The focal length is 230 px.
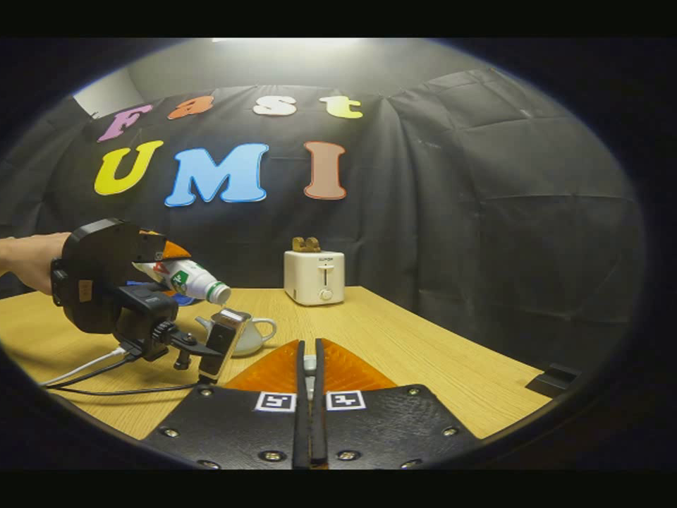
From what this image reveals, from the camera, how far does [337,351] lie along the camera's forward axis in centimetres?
11.8

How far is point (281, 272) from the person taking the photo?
723 mm

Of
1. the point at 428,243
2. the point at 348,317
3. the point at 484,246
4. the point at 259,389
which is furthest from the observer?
the point at 428,243

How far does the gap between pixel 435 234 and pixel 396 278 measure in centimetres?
21.0

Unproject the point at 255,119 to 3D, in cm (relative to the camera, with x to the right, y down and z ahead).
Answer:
(-30.8, -64.0, 73.0)

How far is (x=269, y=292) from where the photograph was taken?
25.98 inches

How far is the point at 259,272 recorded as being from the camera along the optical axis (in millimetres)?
701

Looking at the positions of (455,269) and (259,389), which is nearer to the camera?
(259,389)

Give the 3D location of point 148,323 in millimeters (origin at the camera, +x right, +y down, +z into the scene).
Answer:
(-149, 64, 124)

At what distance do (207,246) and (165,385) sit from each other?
1.890ft

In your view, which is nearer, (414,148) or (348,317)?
(348,317)

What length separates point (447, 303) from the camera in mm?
634

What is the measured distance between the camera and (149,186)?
1.824ft

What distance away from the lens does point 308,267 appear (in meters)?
0.51

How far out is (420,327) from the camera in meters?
0.39

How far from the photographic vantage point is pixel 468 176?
2.097 feet

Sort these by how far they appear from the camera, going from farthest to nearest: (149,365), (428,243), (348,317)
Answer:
(428,243) > (348,317) > (149,365)

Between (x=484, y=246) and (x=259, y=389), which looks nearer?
(x=259, y=389)

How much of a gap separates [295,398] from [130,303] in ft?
0.54

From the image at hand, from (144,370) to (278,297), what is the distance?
0.45 m

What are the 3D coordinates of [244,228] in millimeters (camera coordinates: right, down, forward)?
(-298, -93, 669)

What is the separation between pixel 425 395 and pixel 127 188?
38.72 inches

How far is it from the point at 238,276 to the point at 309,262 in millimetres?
319
